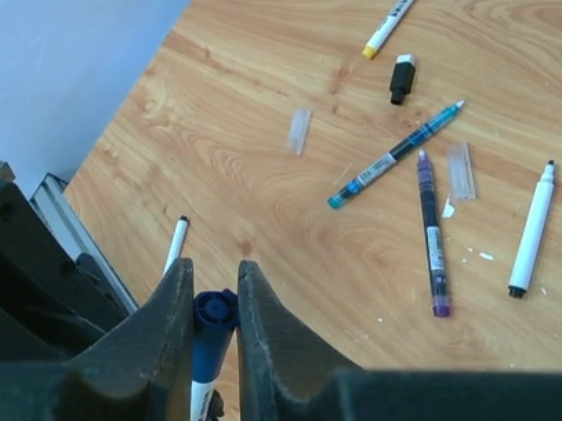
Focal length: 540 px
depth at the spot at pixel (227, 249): 0.481 m
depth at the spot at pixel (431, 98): 0.414 m
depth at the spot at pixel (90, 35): 0.701 m
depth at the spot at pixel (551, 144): 0.349 m
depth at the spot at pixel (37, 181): 0.749 m
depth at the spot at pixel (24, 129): 0.706 m
